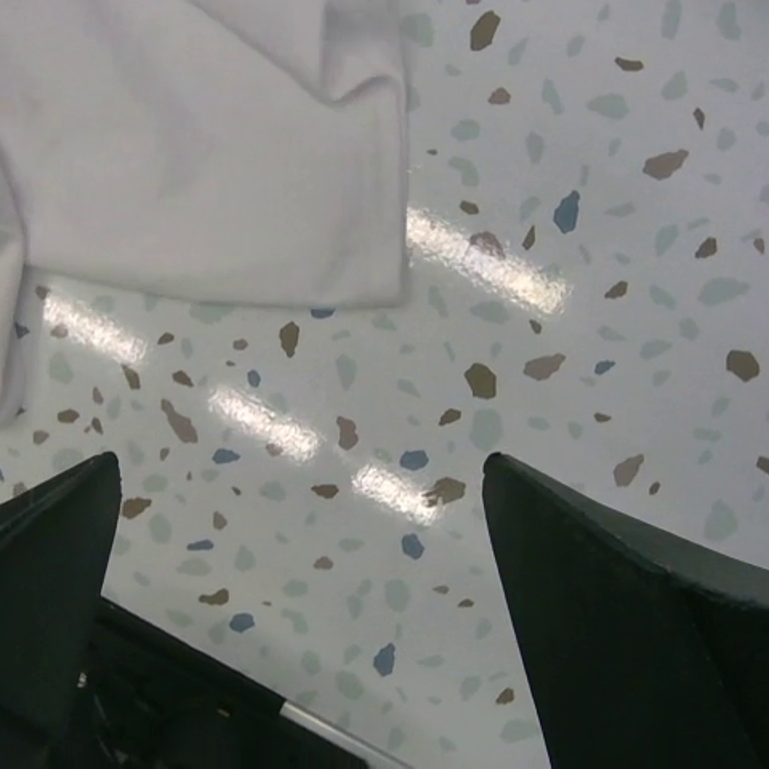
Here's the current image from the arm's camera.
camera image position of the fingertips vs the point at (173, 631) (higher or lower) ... higher
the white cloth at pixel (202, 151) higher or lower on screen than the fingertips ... higher
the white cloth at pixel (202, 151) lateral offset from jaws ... left 0.056 meters
